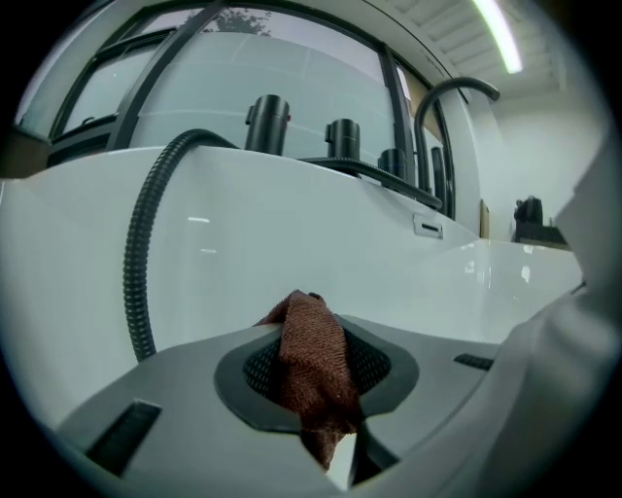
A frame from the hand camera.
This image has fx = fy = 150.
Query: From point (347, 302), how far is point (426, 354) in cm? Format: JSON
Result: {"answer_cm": 8.3}
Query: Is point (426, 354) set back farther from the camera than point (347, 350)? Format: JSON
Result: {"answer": false}
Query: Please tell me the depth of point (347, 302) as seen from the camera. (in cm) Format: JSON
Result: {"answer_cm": 12.5}
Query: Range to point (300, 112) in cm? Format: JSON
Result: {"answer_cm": 57.1}
